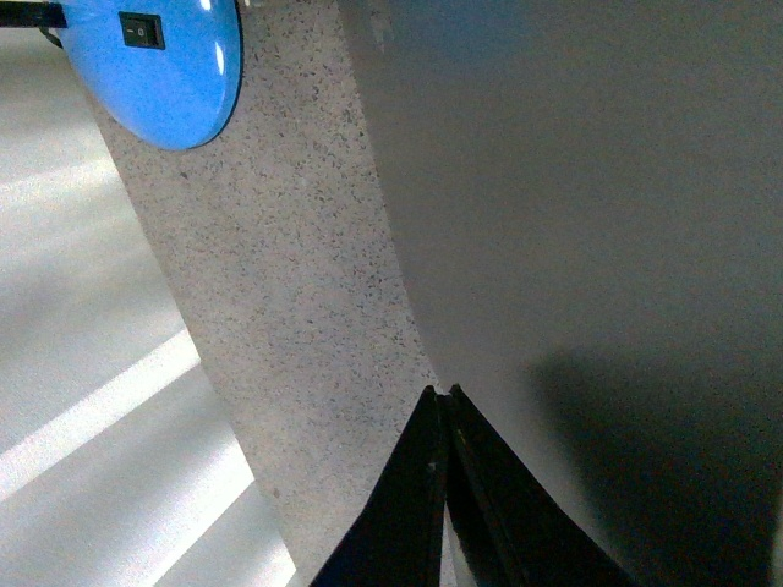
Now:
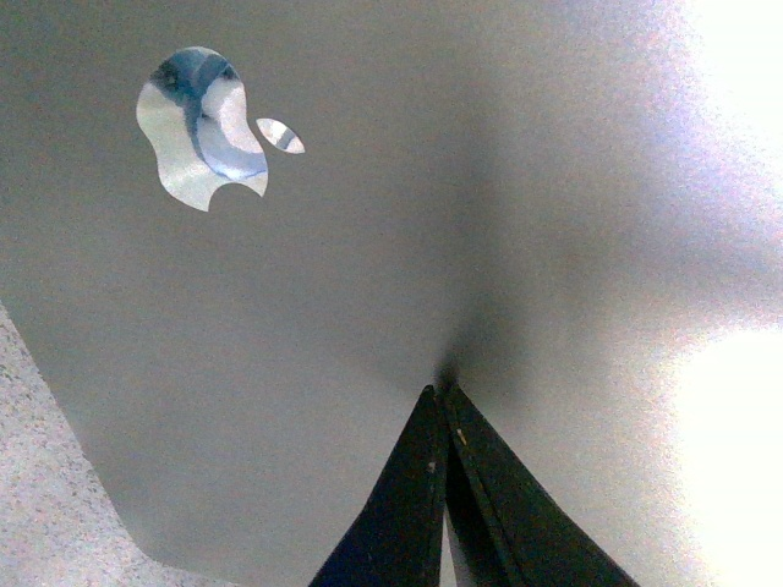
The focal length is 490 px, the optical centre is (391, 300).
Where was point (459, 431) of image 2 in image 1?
on the gripper
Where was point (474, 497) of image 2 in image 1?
on the gripper
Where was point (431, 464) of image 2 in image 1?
on the gripper
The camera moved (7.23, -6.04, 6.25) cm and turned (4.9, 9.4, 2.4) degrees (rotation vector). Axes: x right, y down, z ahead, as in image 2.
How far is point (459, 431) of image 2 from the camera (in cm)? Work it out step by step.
Match in image 1: it moves with the camera, so can't triangulate
Depth ≈ 8.0 cm
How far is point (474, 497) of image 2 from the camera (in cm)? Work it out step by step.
Match in image 1: it moves with the camera, so can't triangulate
Depth ≈ 7.2 cm
